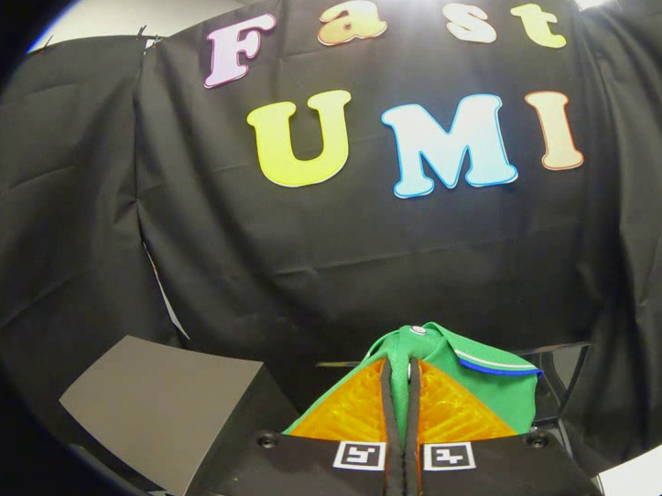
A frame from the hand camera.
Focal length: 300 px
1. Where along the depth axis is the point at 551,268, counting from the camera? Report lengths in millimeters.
It's roughly 747 mm from the lens.
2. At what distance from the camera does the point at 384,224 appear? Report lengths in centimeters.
Roughly 82.8 cm.
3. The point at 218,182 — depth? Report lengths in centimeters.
It's roughly 88.6 cm from the lens.
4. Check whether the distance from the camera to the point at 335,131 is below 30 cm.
Nope.
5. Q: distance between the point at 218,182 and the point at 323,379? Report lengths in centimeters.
Somewhere around 83.6 cm.
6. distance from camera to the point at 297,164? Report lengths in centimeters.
Estimated at 85.2 cm.
